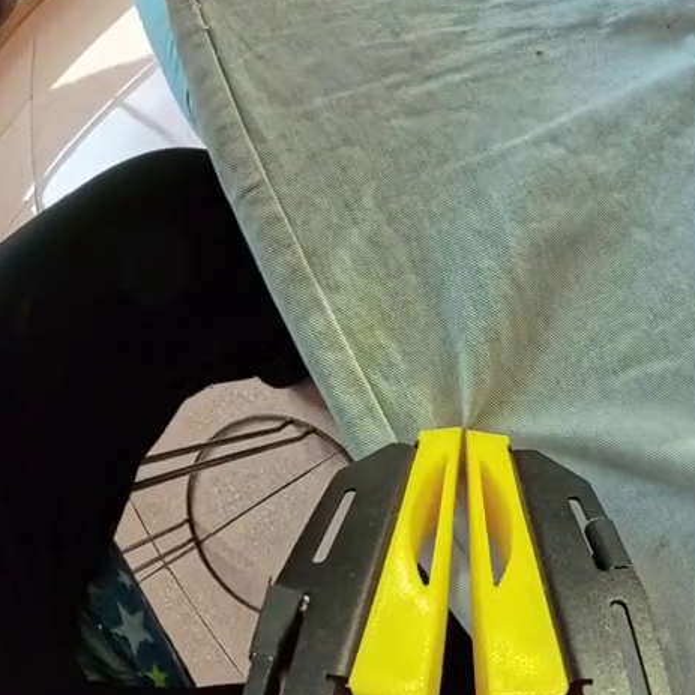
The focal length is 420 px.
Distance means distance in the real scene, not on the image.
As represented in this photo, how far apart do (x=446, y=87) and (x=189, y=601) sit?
1.243 metres

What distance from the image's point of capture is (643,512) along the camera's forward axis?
147mm

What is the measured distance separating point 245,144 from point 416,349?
0.136 meters

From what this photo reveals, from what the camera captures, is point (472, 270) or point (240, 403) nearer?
point (472, 270)

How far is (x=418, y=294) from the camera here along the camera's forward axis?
7.28 inches

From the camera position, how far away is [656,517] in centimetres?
14.4

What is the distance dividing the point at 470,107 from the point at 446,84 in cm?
1.9

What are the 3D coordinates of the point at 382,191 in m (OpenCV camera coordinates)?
(0.013, -0.074, 0.196)

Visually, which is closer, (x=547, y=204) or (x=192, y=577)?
(x=547, y=204)

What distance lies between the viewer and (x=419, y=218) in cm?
18.9

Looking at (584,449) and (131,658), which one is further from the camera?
(131,658)

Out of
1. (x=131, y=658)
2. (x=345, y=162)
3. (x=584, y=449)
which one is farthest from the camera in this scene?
(x=131, y=658)

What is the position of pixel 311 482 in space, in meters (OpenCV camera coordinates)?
(-0.092, 0.307, 0.951)

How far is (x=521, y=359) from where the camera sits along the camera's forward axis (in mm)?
172

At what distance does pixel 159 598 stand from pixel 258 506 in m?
0.458

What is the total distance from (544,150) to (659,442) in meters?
0.147

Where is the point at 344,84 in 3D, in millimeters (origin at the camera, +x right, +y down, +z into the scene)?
(-9, -141, 210)

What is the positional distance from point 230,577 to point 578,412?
1077 mm

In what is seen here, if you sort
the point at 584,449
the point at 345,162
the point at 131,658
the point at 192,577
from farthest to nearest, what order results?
the point at 192,577
the point at 131,658
the point at 345,162
the point at 584,449

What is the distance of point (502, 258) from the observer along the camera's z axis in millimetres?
175

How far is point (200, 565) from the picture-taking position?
1014mm

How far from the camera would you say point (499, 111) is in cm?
18.6

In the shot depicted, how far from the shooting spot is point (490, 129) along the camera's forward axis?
0.610 feet
